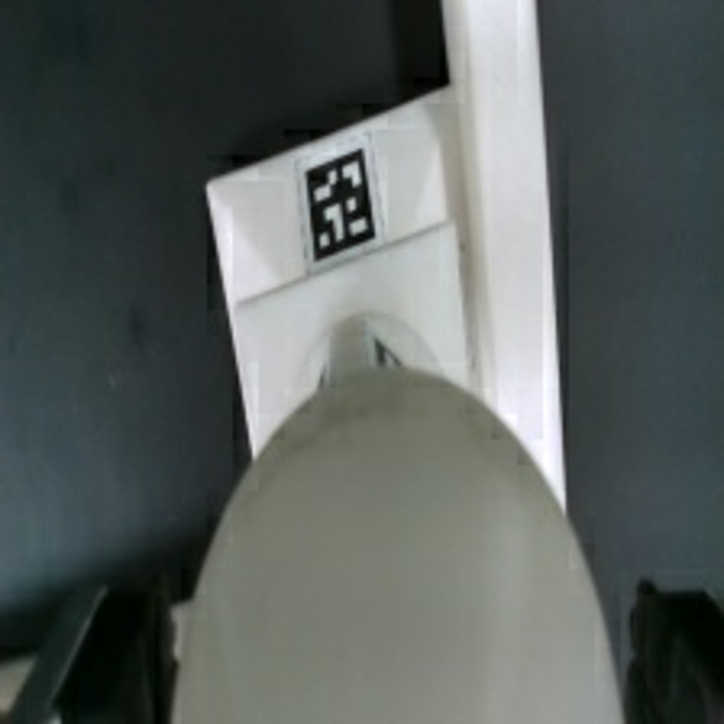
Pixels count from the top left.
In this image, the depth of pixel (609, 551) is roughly 21 cm.
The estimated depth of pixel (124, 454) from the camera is 19 cm.
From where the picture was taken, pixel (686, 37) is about 18 cm away.
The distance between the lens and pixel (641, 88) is 19 cm.
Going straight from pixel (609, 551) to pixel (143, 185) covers 20 cm.
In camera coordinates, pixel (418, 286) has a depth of 13 cm.
